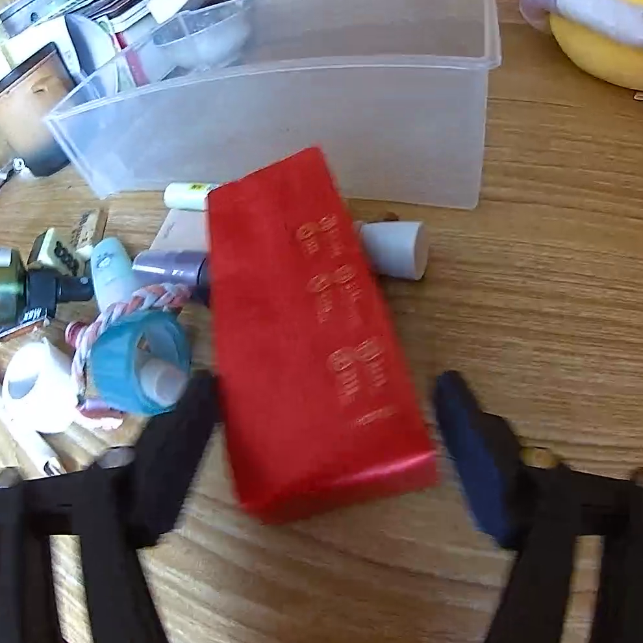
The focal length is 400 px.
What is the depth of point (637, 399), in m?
0.103
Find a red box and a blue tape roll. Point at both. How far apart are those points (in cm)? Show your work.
Red box: pixel (312, 341), depth ≈ 11.3 cm
Blue tape roll: pixel (133, 359), depth ≈ 12.2 cm
Difference across the image ≈ 6.1 cm
Depth difference = 12.2 - 11.3 = 0.9 cm
Total distance = √(difference across the image² + depth difference²) = √(6.1² + 0.9²) = 6.2 cm
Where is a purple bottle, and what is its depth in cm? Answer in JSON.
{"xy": [173, 267], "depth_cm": 16.3}
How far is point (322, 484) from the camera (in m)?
0.089
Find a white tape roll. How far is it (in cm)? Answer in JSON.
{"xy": [37, 386], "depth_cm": 13.4}
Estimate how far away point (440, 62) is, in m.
0.115
